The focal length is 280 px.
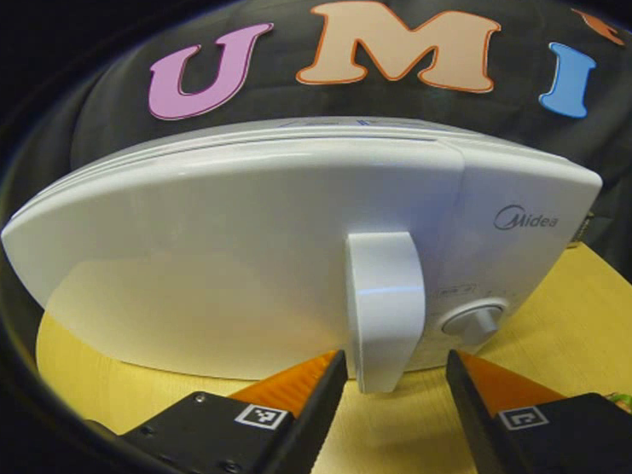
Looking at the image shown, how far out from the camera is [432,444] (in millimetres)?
152

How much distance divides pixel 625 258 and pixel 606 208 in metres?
0.266

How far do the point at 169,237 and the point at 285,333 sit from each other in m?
0.089

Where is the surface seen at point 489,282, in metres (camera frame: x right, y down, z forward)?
(0.083, 0.025, 0.111)

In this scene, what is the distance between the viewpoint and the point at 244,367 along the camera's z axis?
193 millimetres

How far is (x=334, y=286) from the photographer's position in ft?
0.381

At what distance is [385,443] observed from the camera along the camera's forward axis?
0.543ft

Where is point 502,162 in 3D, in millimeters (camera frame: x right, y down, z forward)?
(59, -30, 72)

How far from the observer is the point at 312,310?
13.1cm

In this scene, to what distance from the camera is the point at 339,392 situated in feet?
0.386

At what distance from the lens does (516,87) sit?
1.209 feet

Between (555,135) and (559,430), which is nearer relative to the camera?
(559,430)

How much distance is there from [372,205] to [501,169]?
0.046 m

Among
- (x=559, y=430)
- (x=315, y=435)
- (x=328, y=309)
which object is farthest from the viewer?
(x=328, y=309)

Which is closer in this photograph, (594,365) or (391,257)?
(391,257)

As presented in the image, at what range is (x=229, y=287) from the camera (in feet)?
0.402

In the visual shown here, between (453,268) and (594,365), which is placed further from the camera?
(594,365)

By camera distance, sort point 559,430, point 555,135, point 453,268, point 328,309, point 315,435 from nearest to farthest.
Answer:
point 559,430 < point 315,435 < point 453,268 < point 328,309 < point 555,135

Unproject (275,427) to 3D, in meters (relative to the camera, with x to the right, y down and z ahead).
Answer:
(-0.017, 0.062, 0.063)

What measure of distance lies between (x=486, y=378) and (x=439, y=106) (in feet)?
1.772

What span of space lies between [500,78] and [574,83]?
0.596 feet

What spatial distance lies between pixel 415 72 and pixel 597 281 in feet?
1.798

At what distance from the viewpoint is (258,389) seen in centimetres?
9.7
